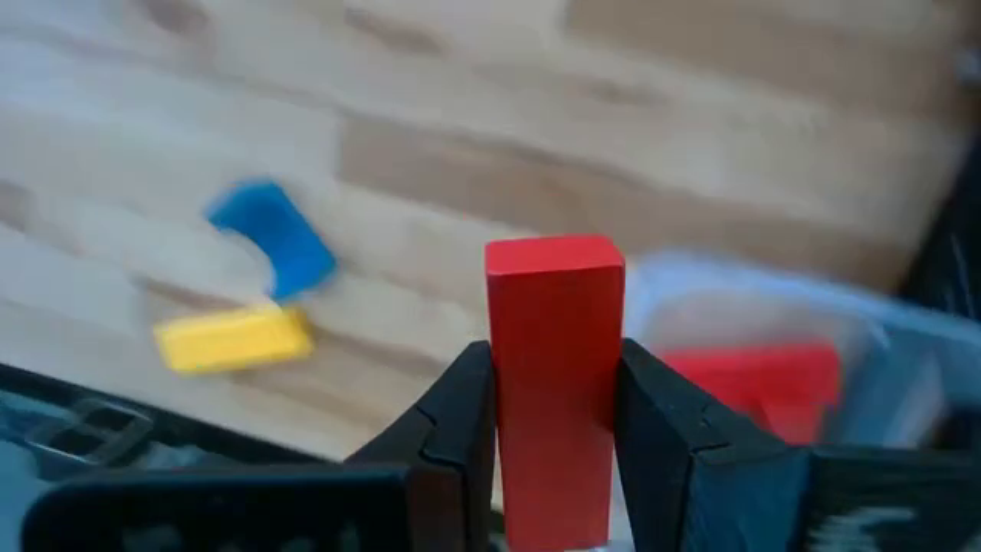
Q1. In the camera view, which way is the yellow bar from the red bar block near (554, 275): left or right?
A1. left

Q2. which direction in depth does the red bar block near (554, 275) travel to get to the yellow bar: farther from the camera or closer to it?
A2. farther

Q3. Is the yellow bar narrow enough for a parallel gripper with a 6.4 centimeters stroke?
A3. yes

